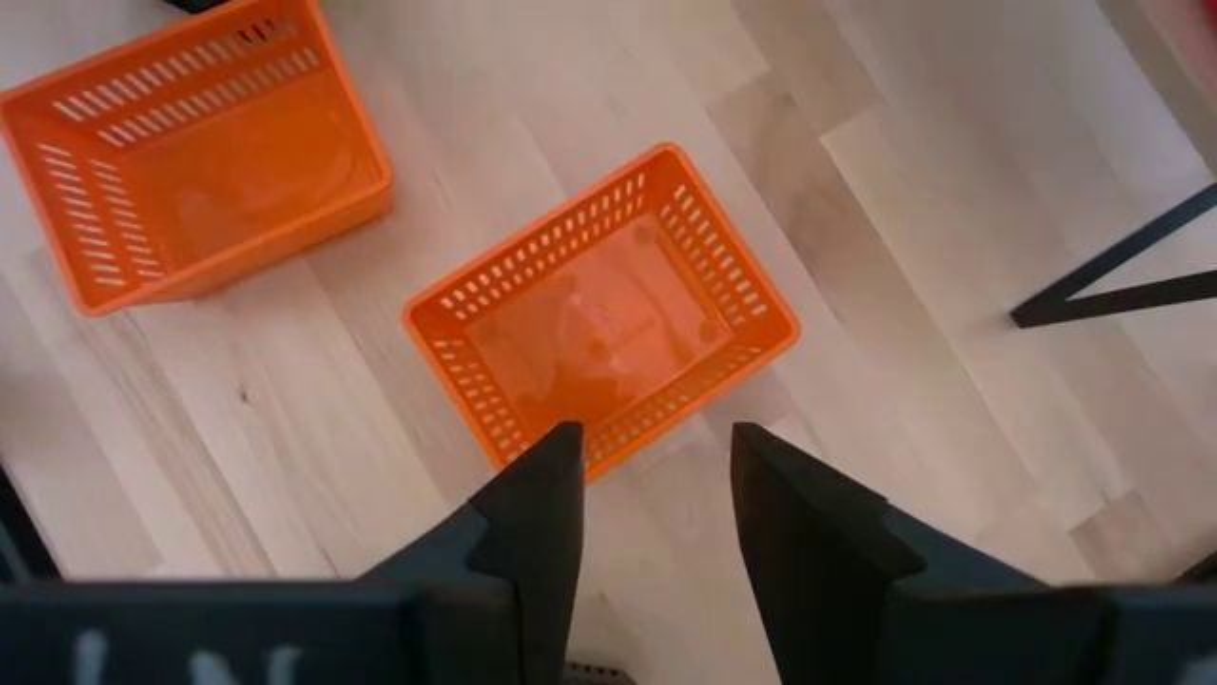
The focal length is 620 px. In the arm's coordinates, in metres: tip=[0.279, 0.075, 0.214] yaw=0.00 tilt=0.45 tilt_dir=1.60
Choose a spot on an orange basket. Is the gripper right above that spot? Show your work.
Orange basket: at (605, 322)
Where the gripper would land: (633, 416)
Offset right in the picture ~ -0.015 m
Offset up in the picture ~ 0.051 m
Picture right, in the arm's axes = (cos(yaw), sin(yaw)) = (cos(0.00), sin(0.00)) = (1.000, 0.000)
Picture up, in the arm's axes = (-sin(yaw), cos(yaw)) = (0.000, 1.000)
Move = offset right * picture right + offset up * picture up = -0.015 * (1.000, 0.000) + 0.051 * (0.000, 1.000) = (-0.015, 0.051) m
New position = tip + move = (0.279, 0.075) + (-0.015, 0.051) = (0.264, 0.126) m
Distance to move = sqrt((-0.015)**2 + 0.051**2) = 0.053 m
Lined up (within 0.02 m)? 0.053 >= 0.02, so no
